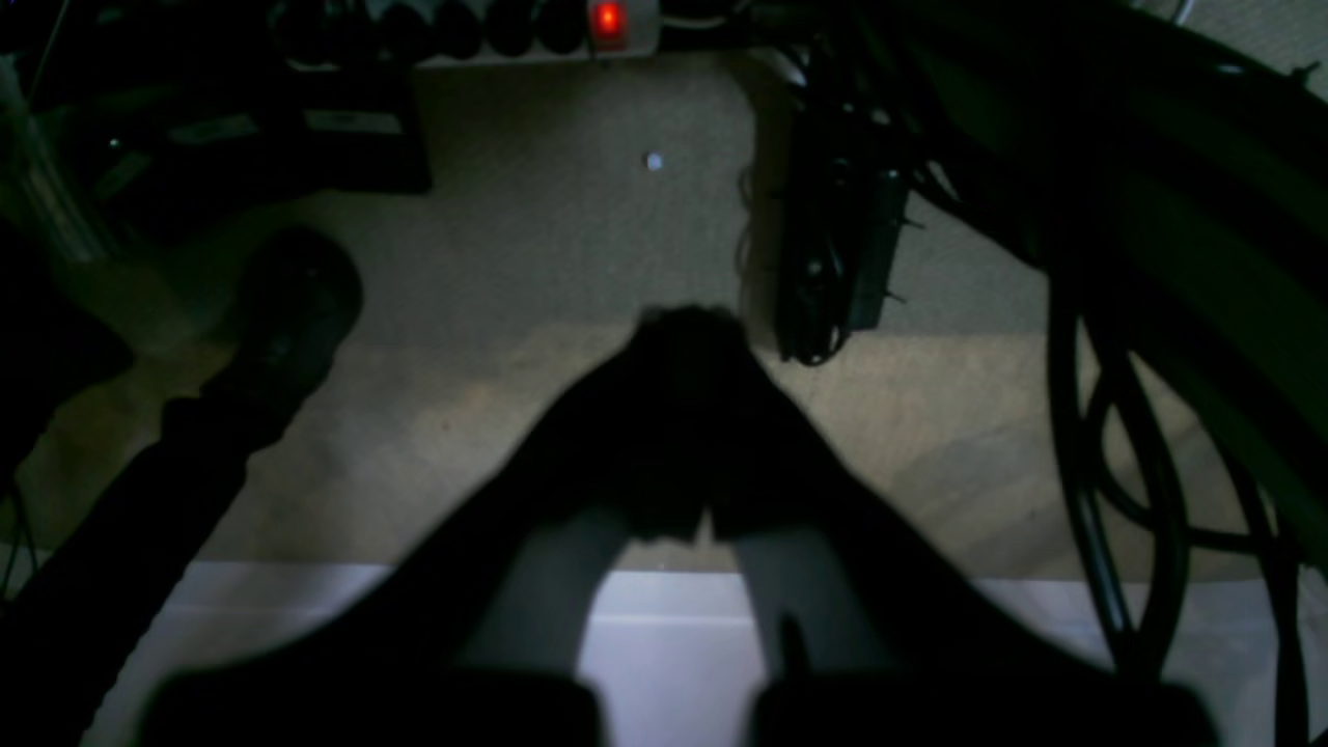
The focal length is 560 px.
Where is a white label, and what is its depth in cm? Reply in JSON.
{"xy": [380, 122], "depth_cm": 55.3}
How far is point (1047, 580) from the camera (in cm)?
111.3
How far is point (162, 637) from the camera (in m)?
1.050
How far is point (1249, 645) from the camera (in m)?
1.119
